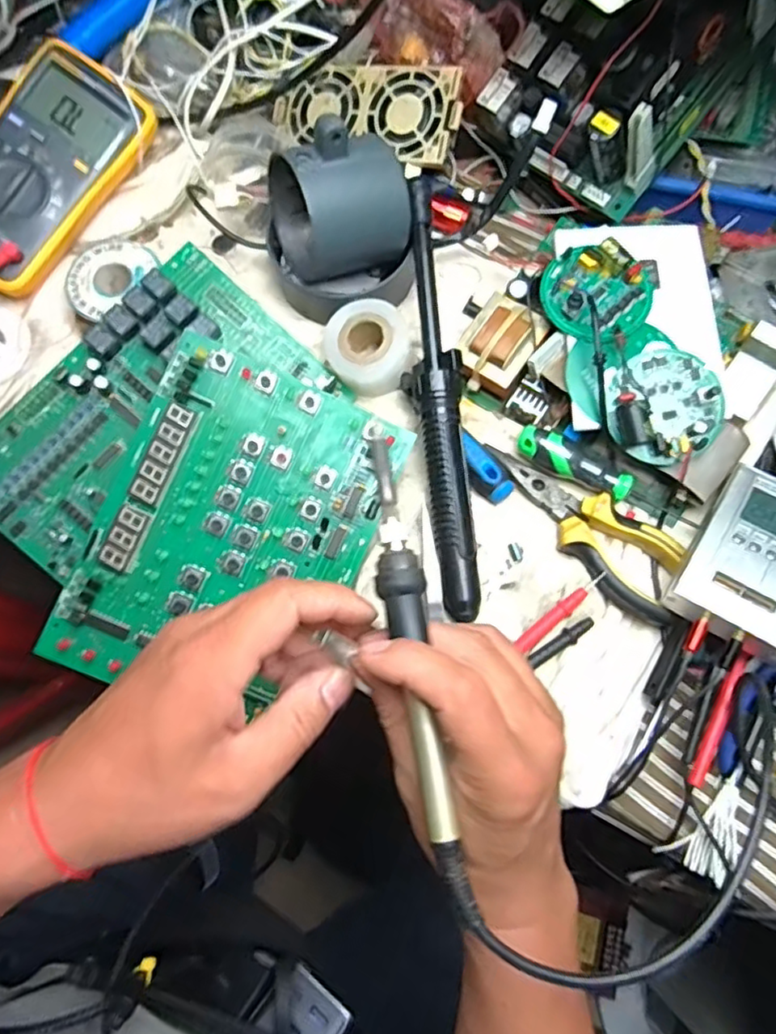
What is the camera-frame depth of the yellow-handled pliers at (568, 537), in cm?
41.3
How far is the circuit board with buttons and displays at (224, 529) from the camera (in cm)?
39.9
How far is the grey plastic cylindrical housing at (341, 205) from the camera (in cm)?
43.7
